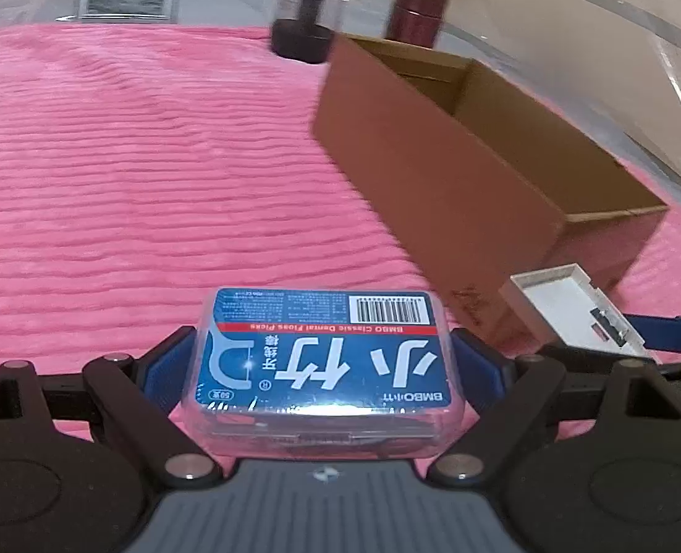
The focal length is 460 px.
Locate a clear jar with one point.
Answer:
(309, 16)

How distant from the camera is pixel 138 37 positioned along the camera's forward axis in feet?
2.142

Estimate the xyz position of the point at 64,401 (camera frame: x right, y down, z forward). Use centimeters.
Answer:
(-5.8, 2.8, 8.3)

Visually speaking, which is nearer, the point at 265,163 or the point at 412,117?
the point at 412,117

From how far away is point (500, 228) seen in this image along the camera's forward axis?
30.8cm

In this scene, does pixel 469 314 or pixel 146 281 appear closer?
pixel 146 281

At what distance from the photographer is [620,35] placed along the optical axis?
989 mm

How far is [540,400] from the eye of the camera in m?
0.081

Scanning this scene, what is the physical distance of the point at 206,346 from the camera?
5.10 inches

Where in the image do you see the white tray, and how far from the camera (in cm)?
(566, 305), 21.6 cm

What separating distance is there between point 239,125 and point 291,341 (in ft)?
1.433

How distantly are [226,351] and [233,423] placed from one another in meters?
0.023

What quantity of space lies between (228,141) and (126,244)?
0.195 m

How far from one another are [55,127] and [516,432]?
52.7 cm

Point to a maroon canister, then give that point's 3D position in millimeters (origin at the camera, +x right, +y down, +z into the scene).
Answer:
(417, 13), at (158, -515, 801)

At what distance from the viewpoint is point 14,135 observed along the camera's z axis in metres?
0.395

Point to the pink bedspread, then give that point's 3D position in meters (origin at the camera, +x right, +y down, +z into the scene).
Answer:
(58, 201), at (-0.245, -0.059, 0.346)

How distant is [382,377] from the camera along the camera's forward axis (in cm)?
12.4

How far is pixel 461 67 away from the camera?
54.8 centimetres

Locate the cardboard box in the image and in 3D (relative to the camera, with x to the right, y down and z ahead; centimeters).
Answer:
(435,164), at (7.5, -8.8, 35.3)

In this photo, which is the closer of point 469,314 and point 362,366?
point 362,366

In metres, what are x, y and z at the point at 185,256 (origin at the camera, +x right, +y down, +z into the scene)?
(-0.119, -0.014, 0.344)
